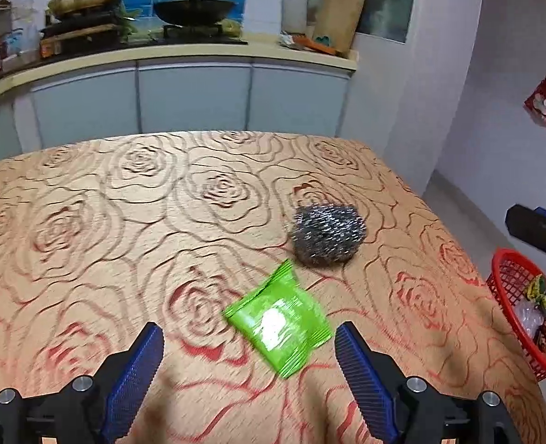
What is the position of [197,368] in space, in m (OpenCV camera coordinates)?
(-0.043, 0.083, 0.144)

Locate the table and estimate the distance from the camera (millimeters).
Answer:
(62, 234), 206 millimeters

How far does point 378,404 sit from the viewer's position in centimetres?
6.8

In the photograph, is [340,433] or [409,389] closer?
[409,389]

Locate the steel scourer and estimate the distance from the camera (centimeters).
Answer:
(326,234), 20.7 centimeters

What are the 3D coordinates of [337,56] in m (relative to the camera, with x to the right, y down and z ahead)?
(0.246, -0.613, 0.915)

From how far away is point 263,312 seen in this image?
0.548 feet

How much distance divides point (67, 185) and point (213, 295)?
0.746ft

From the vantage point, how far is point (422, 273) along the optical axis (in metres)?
0.237

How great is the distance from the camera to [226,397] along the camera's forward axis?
0.133 metres

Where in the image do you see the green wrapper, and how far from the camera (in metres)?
(278, 318), 0.167 metres

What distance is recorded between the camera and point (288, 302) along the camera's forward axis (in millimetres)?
174

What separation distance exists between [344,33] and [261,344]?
109.4cm

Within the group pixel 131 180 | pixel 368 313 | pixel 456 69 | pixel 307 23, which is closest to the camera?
pixel 368 313

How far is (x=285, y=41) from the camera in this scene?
1.176 m

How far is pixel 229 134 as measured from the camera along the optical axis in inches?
15.63

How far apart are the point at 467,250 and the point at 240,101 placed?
60.10 inches

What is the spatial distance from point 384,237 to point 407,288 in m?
0.063

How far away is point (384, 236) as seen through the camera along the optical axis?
0.270 metres

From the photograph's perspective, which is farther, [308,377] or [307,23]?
[307,23]
